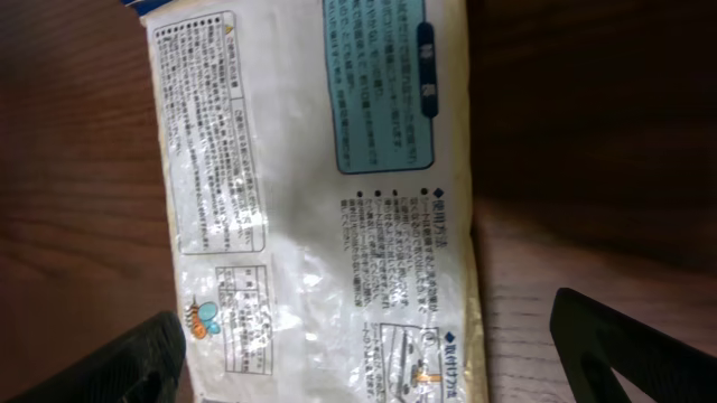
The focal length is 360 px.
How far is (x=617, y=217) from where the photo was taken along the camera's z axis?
112 millimetres

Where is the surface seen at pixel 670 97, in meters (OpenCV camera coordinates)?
(0.091, -0.030, 0.104)

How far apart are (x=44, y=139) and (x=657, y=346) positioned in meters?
0.32

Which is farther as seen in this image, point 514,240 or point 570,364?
point 514,240

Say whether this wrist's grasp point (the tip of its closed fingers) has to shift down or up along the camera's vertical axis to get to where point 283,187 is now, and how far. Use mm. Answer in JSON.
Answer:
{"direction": "up", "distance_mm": 39}

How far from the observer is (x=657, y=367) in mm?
62

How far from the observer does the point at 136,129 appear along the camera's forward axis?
7.81 inches

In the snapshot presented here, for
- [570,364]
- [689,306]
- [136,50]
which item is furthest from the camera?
[136,50]

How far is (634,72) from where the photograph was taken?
10.7 centimetres

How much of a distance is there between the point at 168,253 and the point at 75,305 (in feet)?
0.34

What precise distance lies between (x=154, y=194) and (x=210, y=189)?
0.266 ft

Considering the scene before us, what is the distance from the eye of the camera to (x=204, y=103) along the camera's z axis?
133 millimetres

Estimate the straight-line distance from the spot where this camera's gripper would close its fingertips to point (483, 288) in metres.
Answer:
0.06

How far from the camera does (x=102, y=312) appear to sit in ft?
0.75

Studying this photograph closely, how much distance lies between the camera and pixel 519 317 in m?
0.13

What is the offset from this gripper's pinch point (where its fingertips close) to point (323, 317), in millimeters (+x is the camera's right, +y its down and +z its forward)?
(-11, 7, 36)

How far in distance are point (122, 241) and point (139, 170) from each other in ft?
0.15

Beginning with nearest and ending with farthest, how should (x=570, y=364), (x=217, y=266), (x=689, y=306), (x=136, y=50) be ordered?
(x=570, y=364) → (x=689, y=306) → (x=217, y=266) → (x=136, y=50)

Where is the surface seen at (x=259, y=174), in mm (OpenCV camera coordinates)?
(-35, -9, 131)

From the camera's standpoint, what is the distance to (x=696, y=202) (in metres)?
0.10

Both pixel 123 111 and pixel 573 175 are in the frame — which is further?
pixel 123 111

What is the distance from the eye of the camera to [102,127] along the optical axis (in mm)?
210

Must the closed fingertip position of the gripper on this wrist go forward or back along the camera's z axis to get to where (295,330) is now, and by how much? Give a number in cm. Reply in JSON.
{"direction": "forward", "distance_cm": 4.0}

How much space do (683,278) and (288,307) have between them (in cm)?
12.7

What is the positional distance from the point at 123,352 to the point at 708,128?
0.511ft

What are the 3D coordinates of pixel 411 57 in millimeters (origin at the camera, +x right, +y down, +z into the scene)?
(17, -44, 111)

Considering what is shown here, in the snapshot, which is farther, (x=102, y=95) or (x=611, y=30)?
(x=102, y=95)
